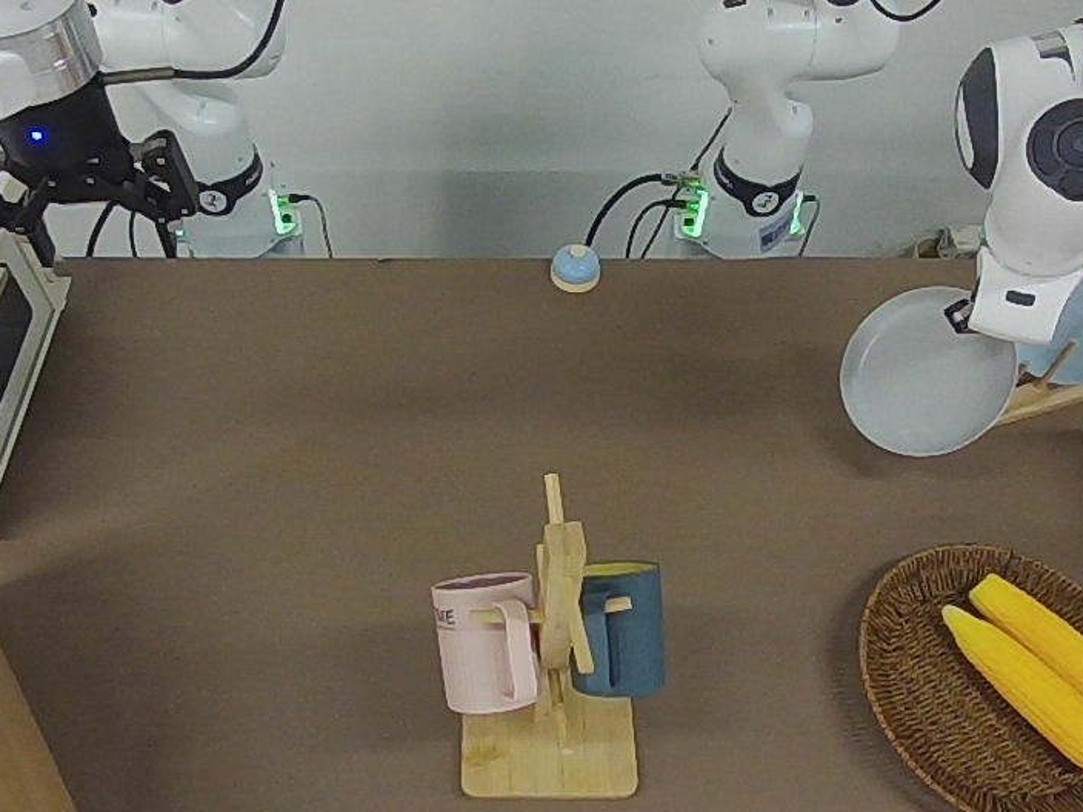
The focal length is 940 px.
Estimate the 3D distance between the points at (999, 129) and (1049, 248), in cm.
9.8
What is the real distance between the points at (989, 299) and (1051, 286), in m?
0.04
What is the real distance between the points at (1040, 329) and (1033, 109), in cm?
18.7
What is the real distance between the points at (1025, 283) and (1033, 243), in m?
0.07
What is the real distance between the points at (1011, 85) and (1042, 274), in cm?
15.4
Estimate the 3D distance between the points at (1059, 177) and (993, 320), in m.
0.16
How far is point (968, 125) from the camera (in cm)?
73.6
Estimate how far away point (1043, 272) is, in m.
0.76
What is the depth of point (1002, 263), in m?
0.77
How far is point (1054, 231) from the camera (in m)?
0.69
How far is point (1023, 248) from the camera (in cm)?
73.8
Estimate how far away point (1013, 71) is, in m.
0.71
